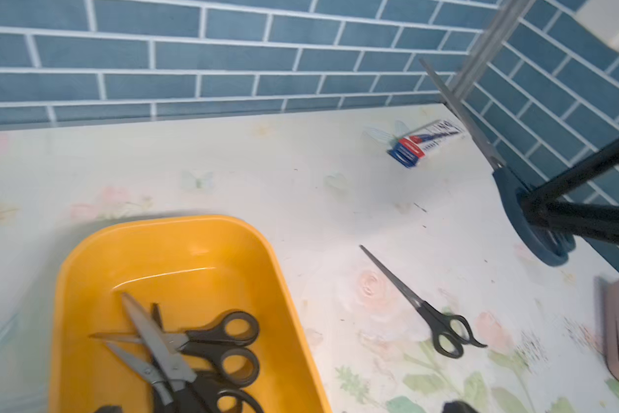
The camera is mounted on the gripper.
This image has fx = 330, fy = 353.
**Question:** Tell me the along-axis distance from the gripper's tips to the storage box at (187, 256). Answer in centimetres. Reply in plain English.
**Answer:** Along the gripper's pointing direction, the storage box at (187, 256) lies ahead of the fingertips by 20.1 cm.

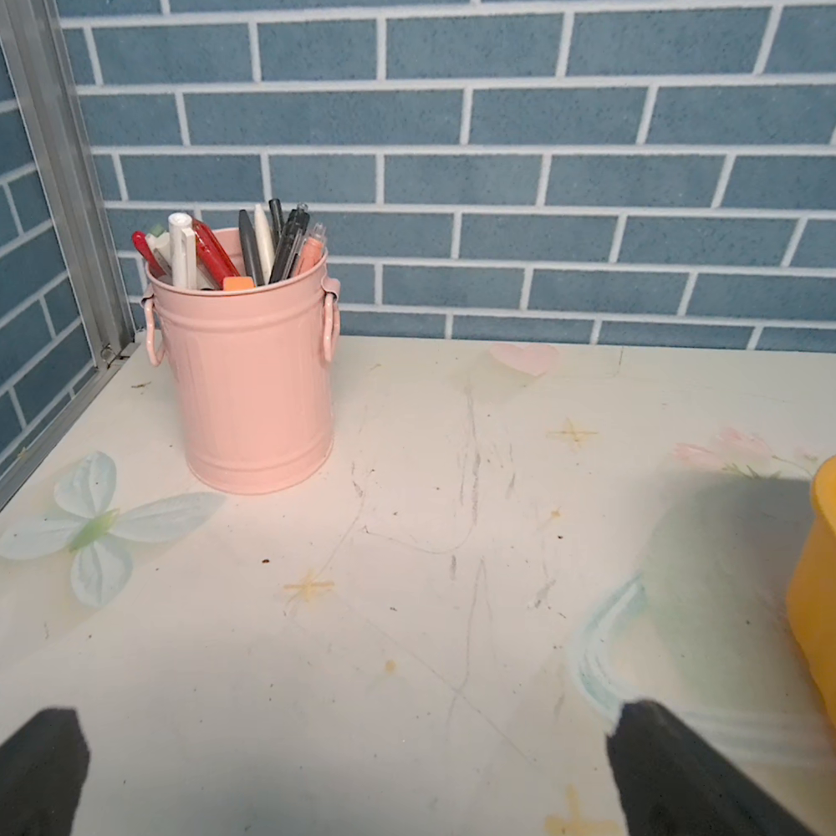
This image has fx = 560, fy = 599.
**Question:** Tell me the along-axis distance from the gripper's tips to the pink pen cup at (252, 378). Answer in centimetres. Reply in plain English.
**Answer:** Along the gripper's pointing direction, the pink pen cup at (252, 378) lies ahead of the fingertips by 19.8 cm.

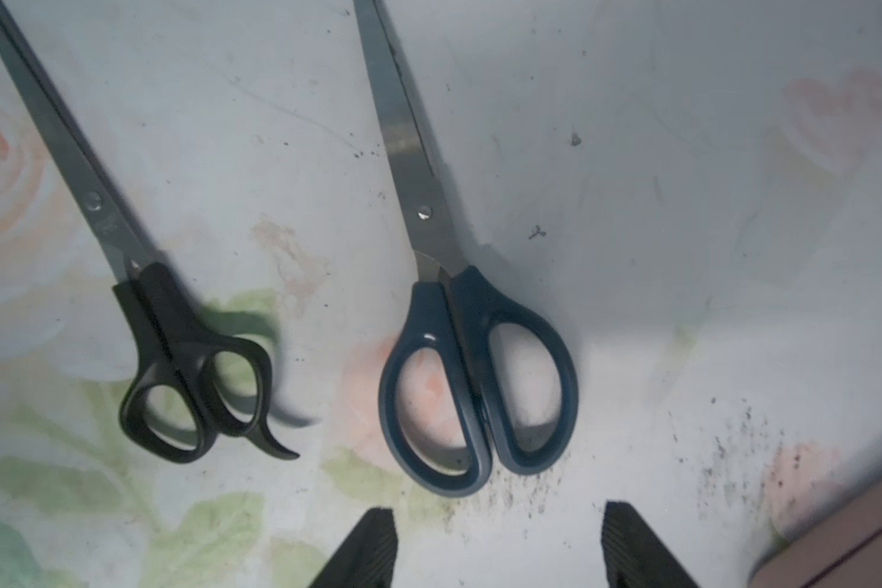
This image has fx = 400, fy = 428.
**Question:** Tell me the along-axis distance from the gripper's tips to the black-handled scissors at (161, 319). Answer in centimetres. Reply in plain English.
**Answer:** Along the gripper's pointing direction, the black-handled scissors at (161, 319) lies ahead of the fingertips by 5.1 cm.

